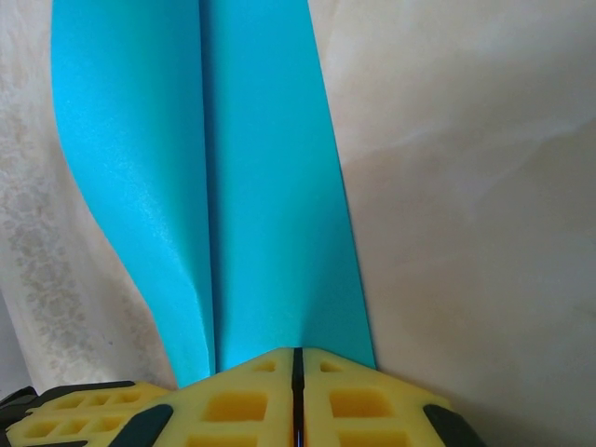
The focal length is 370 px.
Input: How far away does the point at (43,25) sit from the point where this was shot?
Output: Its depth is about 159 mm.
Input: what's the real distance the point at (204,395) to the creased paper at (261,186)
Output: That's roughly 45 mm.
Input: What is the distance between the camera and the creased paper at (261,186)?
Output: I'd estimate 85 mm.
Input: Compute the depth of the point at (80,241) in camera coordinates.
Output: The depth is 202 mm.
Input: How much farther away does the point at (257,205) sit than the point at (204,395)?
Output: I'd say 21 mm.
